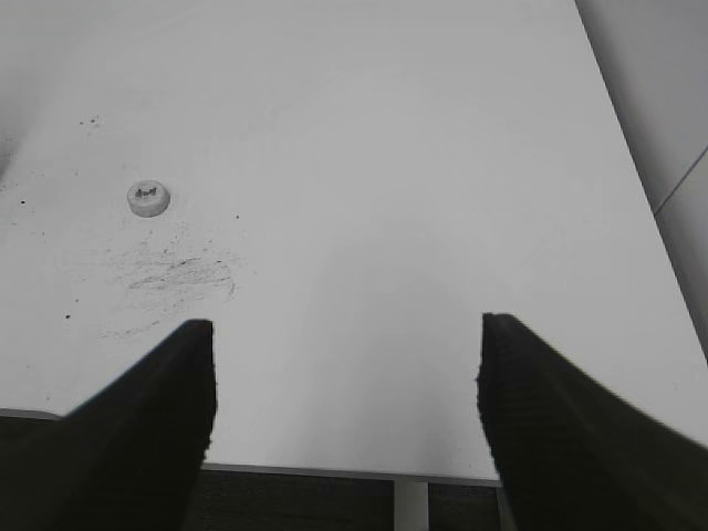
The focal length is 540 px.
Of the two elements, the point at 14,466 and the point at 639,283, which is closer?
the point at 14,466

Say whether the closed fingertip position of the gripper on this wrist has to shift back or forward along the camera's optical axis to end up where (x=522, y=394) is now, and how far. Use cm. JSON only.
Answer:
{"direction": "back", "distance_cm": 2.5}

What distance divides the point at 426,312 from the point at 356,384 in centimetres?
7.5

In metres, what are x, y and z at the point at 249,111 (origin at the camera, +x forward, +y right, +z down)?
(0.505, -0.099, -0.124)

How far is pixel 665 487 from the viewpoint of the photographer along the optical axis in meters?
0.06

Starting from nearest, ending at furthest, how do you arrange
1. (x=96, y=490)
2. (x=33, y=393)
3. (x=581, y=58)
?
(x=96, y=490)
(x=33, y=393)
(x=581, y=58)

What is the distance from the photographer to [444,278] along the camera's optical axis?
1.354ft

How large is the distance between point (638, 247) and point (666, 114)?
158mm

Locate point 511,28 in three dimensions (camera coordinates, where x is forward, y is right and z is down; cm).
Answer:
(60.7, 17.2, -24.1)

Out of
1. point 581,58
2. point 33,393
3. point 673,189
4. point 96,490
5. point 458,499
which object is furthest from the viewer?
point 458,499

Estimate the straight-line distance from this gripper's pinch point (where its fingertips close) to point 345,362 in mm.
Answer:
254

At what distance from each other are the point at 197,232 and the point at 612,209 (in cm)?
34.3

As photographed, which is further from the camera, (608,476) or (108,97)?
(108,97)

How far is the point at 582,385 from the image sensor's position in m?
0.09

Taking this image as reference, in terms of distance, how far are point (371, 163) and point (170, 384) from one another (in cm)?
39.9

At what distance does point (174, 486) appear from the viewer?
0.10 metres

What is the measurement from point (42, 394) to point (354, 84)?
1.223 ft

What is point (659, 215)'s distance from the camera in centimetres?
50.5

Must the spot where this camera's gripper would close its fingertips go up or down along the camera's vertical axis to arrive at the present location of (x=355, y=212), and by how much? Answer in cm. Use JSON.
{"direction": "up", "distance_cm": 5.2}

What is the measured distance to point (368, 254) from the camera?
420 millimetres

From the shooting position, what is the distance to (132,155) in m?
0.47

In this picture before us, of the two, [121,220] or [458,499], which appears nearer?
[121,220]

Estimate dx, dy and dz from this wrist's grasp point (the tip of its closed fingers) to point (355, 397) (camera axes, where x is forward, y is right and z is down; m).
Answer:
(0.235, 0.001, 0.075)

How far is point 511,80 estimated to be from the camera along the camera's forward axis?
556 mm

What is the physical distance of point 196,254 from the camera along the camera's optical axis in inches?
16.19

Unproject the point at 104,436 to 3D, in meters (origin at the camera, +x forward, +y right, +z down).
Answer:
(0.075, -0.034, 0.026)

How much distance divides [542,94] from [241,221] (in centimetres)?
32.7
